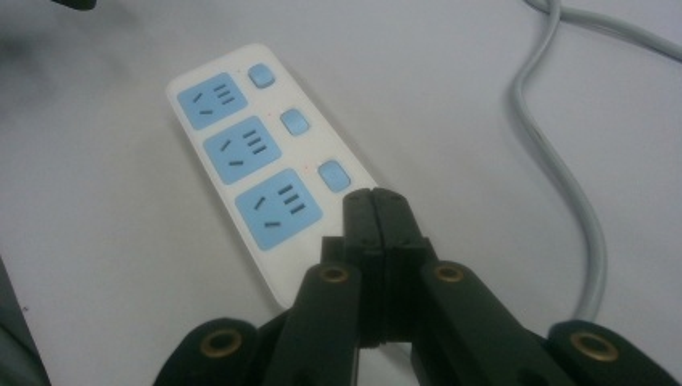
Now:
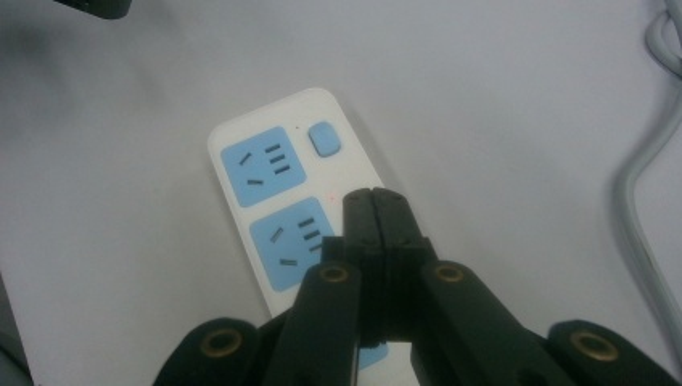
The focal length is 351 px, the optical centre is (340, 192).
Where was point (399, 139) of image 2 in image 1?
[330, 83]
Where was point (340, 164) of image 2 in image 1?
[275, 92]
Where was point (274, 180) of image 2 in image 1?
[222, 109]
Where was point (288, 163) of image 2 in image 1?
[233, 95]
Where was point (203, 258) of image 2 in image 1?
[169, 190]
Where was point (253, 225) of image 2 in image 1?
[205, 142]
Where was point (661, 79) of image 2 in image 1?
[536, 17]
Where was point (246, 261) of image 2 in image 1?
[207, 187]
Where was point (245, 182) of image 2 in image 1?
[198, 113]
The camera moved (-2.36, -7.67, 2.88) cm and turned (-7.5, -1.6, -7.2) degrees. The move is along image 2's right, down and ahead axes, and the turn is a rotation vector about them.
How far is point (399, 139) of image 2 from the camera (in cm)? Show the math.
Match in image 1: (330, 83)
Lens distortion: small
With the camera's turn undone = (330, 83) rotated by (7.5, 1.6, 7.2) degrees = (357, 30)
Parallax in y = 30 − 139 = -109 px
Pixels from centre = 30 − 192 = -162 px
Depth = (focal length × move down − pixels from centre × move ahead) ÷ parallax = (351 × (-7.67) − (-162) × 2.88) ÷ (-109) = (-2692.17 − (-466.56)) ÷ (-109) = -2225.61 ÷ (-109) = 20.4 cm
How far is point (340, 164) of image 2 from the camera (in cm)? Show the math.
Match in image 1: (275, 92)
Lens distortion: small
With the camera's turn undone = (275, 92) rotated by (7.5, 1.6, 7.2) degrees = (299, 34)
Parallax in y = 34 − 164 = -130 px
Pixels from centre = 34 − 192 = -158 px
Depth = (focal length × move down − pixels from centre × move ahead) ÷ parallax = (351 × (-7.67) − (-158) × 2.88) ÷ (-130) = (-2692.17 − (-455.04)) ÷ (-130) = -2237.13 ÷ (-130) = 17.2 cm
